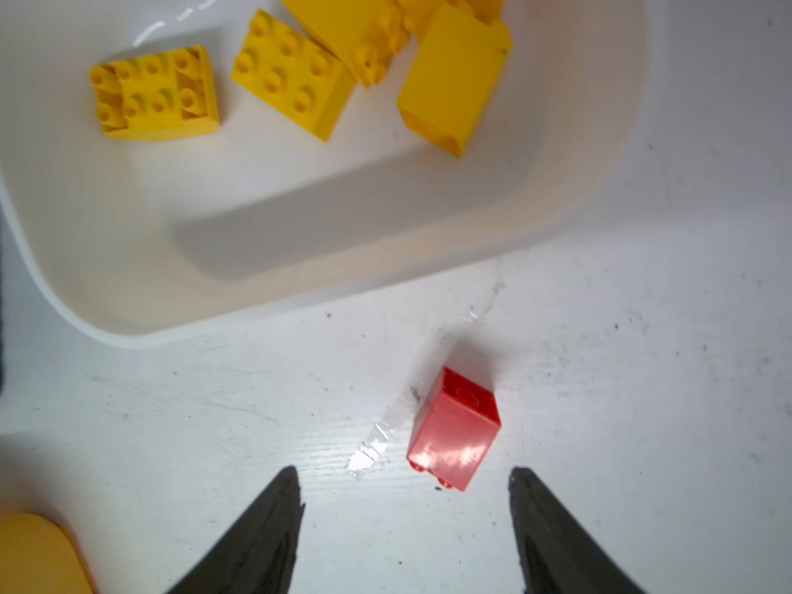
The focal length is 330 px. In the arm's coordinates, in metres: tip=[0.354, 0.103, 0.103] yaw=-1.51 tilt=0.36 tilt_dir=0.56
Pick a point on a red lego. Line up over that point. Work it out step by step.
Red lego: pixel (456, 427)
Spot straight below the gripper: (426, 363)
Offset right in the picture ≈ 0.017 m
Offset up in the picture ≈ -0.016 m
Picture right, in the arm's axes = (cos(yaw), sin(yaw)) = (cos(-1.51), sin(-1.51)) = (0.061, -0.998)
Picture up, in the arm's axes = (-sin(yaw), cos(yaw)) = (0.998, 0.061)
Move = offset right * picture right + offset up * picture up = 0.017 * (0.061, -0.998) + (-0.016) * (0.998, 0.061) = (-0.015, -0.018) m
New position = tip + move = (0.354, 0.103) + (-0.015, -0.018) = (0.339, 0.085) m
Distance to move = sqrt((-0.015)^2 + (-0.018)^2) = 0.023 m
Already lined up (within 0.02 m)? 0.023 >= 0.02, so no
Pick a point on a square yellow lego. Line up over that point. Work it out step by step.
Square yellow lego: pixel (156, 97)
Spot straight below the gripper: (426, 363)
Offset right in the picture ≈ -0.130 m
Offset up in the picture ≈ 0.127 m
Picture right, in the arm's axes = (cos(yaw), sin(yaw)) = (cos(-1.51), sin(-1.51)) = (0.061, -0.998)
Picture up, in the arm's axes = (-sin(yaw), cos(yaw)) = (0.998, 0.061)
Move = offset right * picture right + offset up * picture up = -0.130 * (0.061, -0.998) + 0.127 * (0.998, 0.061) = (0.119, 0.137) m
New position = tip + move = (0.354, 0.103) + (0.119, 0.137) = (0.473, 0.240) m
Distance to move = sqrt(0.119^2 + 0.137^2) = 0.181 m
Already lined up (within 0.02 m)? 0.181 >= 0.02, so no
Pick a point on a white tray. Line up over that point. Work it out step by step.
White tray: pixel (166, 236)
Spot straight below the gripper: (426, 363)
Offset right in the picture ≈ -0.151 m
Offset up in the picture ≈ 0.066 m
Picture right, in the arm's axes = (cos(yaw), sin(yaw)) = (cos(-1.51), sin(-1.51)) = (0.061, -0.998)
Picture up, in the arm's axes = (-sin(yaw), cos(yaw)) = (0.998, 0.061)
Move = offset right * picture right + offset up * picture up = -0.151 * (0.061, -0.998) + 0.066 * (0.998, 0.061) = (0.057, 0.155) m
New position = tip + move = (0.354, 0.103) + (0.057, 0.155) = (0.411, 0.258) m
Distance to move = sqrt(0.057^2 + 0.155^2) = 0.165 m
Already lined up (within 0.02 m)? 0.165 >= 0.02, so no
